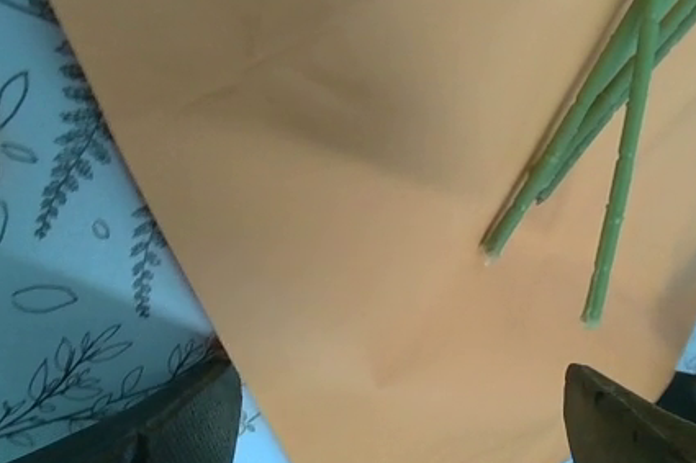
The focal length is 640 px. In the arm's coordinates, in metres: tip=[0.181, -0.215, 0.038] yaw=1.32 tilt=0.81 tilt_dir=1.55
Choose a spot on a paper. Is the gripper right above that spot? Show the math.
Paper: pixel (331, 77)
Where the gripper would land: (320, 315)
Gap right in the picture ≈ 0.007 m
Gap up in the picture ≈ 0.061 m
Picture right, in the arm's axes = (cos(yaw), sin(yaw)) = (cos(1.32), sin(1.32)) = (0.248, 0.969)
Picture up, in the arm's axes = (-sin(yaw), cos(yaw)) = (-0.969, 0.248)
Move = gap right × picture right + gap up × picture up = 0.007 × (0.248, 0.969) + 0.061 × (-0.969, 0.248) = (-0.057, 0.022) m
Target = tip + move = (0.181, -0.215) + (-0.057, 0.022) = (0.124, -0.193) m
Length of the move = √((-0.057)² + 0.022²) = 0.061 m
Lined up (within 0.02 m)? 0.061 ≥ 0.02, so no
